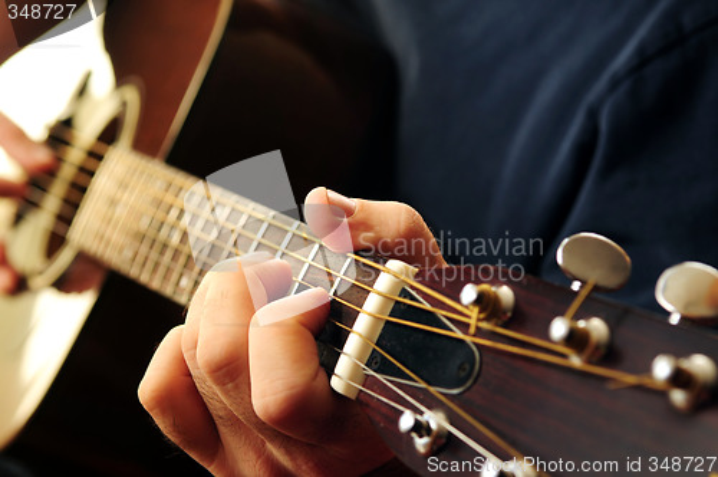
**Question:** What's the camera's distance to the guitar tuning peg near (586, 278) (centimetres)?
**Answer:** 27.2 centimetres

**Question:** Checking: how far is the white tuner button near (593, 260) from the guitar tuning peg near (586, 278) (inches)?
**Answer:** 0.2 inches

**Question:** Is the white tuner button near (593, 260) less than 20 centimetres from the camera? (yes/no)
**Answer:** no

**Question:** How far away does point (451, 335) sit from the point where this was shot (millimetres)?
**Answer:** 299 millimetres

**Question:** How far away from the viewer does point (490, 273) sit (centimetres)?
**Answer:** 29.7 centimetres

